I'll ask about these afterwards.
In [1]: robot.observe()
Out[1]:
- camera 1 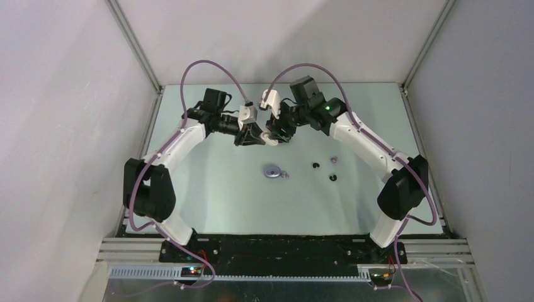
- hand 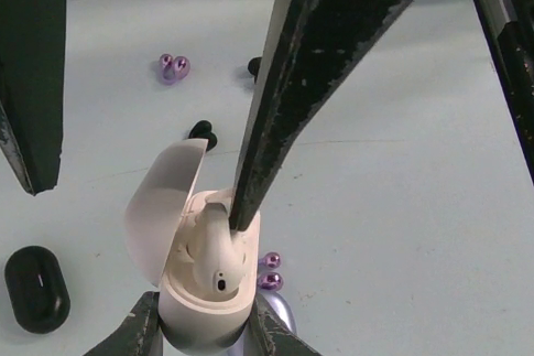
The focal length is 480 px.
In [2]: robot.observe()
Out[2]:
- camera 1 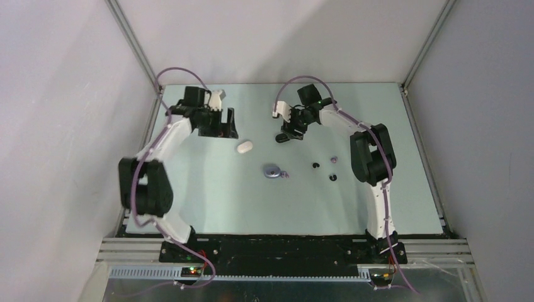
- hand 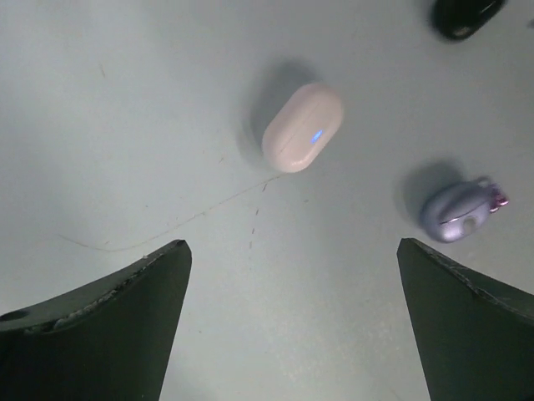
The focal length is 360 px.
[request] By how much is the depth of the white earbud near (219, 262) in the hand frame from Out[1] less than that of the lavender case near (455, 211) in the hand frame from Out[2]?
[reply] 18.2cm
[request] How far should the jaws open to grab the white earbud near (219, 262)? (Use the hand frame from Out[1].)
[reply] 1.1cm
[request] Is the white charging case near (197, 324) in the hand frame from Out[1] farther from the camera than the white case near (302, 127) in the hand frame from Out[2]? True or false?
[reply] false
